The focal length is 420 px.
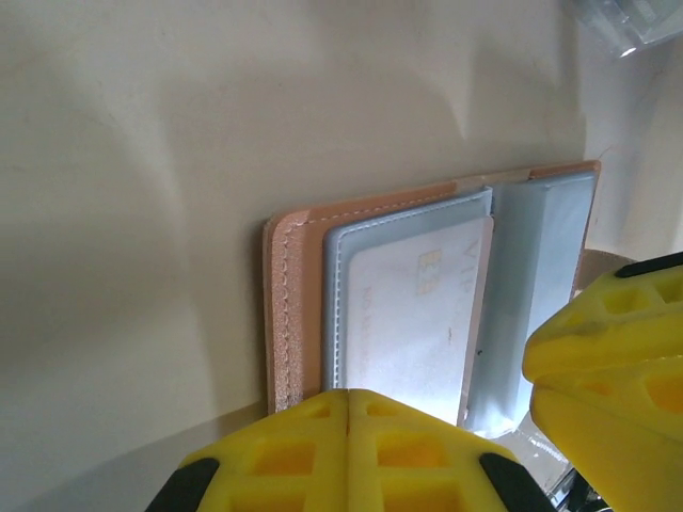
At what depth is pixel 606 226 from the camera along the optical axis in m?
0.210

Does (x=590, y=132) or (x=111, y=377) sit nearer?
(x=111, y=377)

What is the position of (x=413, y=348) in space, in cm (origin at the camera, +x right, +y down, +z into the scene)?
(1.9, 2.4, 10.9)

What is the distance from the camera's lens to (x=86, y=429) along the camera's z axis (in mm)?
68

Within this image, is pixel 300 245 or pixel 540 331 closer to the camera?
pixel 300 245

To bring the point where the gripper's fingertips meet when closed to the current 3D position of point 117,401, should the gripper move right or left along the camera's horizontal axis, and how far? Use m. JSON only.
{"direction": "left", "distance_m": 0.040}

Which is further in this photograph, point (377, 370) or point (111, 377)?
point (377, 370)

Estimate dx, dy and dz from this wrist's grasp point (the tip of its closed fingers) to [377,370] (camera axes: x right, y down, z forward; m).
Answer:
(0.007, -0.007, 0.008)

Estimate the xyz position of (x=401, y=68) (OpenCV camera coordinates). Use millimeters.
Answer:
(13, -41, 93)

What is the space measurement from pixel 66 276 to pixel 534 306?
0.131 metres

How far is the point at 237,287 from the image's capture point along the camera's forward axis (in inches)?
3.13

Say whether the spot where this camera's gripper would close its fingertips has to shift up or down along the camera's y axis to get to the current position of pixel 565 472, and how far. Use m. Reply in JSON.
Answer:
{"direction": "down", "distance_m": 0.119}

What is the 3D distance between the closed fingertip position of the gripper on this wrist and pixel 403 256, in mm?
37

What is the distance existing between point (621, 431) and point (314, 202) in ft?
0.270

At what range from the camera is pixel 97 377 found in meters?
0.067

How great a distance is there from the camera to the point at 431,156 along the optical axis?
0.351 ft

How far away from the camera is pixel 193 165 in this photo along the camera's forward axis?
0.069 m

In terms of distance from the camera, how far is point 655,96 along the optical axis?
8.15 inches

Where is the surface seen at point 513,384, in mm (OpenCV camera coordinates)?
(59, 44, 142)

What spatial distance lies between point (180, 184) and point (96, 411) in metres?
0.040

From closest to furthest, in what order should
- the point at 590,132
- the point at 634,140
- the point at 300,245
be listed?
1. the point at 300,245
2. the point at 590,132
3. the point at 634,140

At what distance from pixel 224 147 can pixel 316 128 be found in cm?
2.0

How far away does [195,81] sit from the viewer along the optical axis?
0.065 metres

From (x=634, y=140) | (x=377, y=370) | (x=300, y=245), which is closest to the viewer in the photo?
(x=300, y=245)

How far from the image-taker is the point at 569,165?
6.14 inches

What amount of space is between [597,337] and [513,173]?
5.3 cm

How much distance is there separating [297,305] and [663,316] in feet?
0.301
